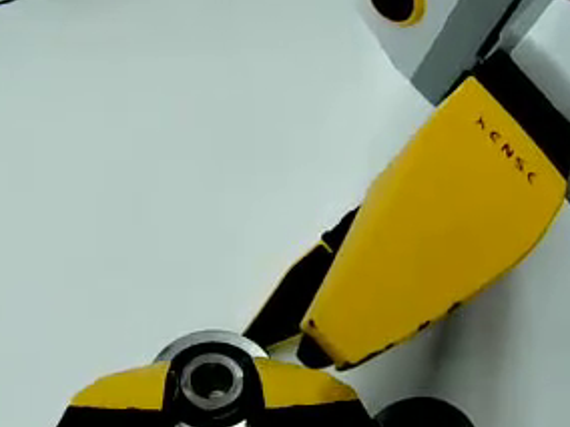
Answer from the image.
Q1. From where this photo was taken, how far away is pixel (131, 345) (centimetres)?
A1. about 15.0 centimetres

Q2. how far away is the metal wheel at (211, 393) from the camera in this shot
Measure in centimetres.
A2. about 12.6 centimetres

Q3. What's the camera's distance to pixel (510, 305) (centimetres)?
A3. about 17.6 centimetres

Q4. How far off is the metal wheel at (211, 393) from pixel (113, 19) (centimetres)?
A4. about 50.0 centimetres

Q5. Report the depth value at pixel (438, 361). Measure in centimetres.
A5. about 15.5 centimetres

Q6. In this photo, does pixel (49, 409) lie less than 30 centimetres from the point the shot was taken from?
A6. yes

